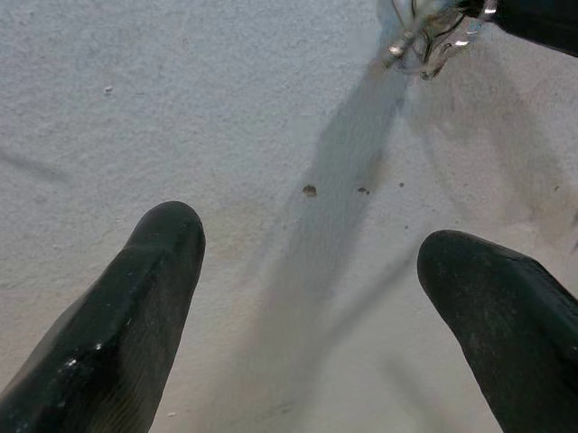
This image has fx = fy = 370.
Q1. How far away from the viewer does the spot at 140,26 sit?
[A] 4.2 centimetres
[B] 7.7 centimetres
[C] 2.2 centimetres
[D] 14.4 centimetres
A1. D

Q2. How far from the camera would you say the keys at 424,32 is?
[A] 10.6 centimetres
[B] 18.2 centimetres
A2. B

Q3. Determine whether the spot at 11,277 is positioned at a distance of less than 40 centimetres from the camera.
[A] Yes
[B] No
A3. A

